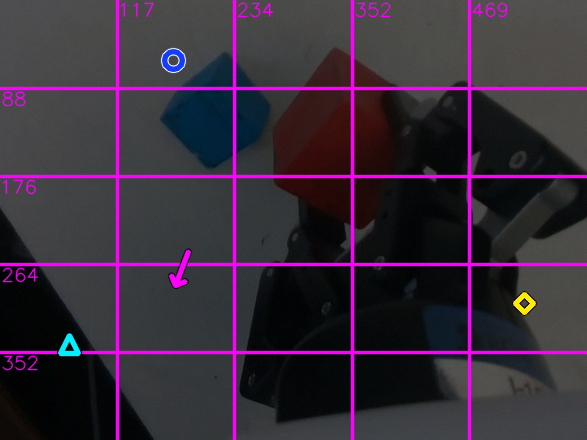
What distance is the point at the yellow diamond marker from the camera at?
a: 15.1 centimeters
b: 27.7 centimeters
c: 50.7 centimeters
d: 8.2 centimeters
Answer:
c
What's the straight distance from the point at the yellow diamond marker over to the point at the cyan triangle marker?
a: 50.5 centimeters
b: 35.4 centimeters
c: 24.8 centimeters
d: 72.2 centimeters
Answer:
a
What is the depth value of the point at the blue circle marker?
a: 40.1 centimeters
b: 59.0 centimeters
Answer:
a
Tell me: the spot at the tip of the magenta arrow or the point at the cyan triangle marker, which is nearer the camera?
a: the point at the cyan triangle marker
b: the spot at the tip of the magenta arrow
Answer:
b
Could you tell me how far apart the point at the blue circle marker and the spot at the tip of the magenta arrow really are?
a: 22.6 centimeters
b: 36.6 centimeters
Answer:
a
